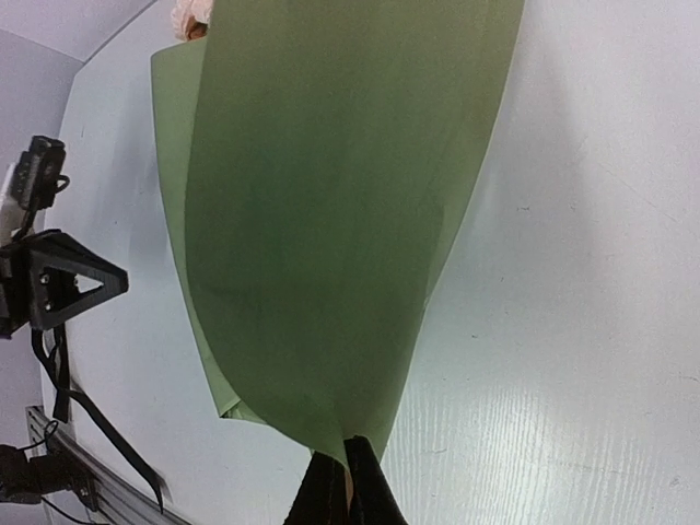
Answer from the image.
Compute the norm of the vector from the spot at x=247, y=120 to the spot at x=458, y=280. [mm] Reply in plain English.
Somewhere around 198 mm.
Compute the norm of the vector from the spot at x=376, y=316 to the spot at x=255, y=109. [mm] Reply in plain English.
Somewhere around 181 mm.
Compute the norm of the vector from the spot at x=391, y=120 to the spot at x=25, y=245. [mm] Reply in plain English.
Somewhere around 277 mm.
